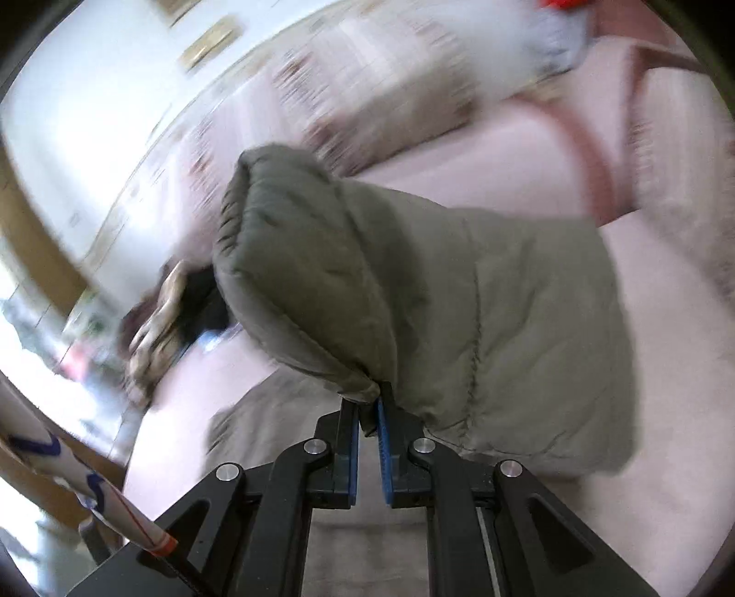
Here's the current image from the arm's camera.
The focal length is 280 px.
Q: distance camera the point at 158,251
A: about 77 cm
Q: distance camera the point at 204,120
A: about 41 cm
Q: distance camera the point at 483,186
A: about 35 cm
Q: distance camera the point at 407,484
A: about 7 cm
Q: distance camera the point at 180,197
A: about 46 cm
Q: distance camera the point at 147,316
A: about 83 cm
Q: Let me know the depth of the point at 286,107.
A: about 35 cm
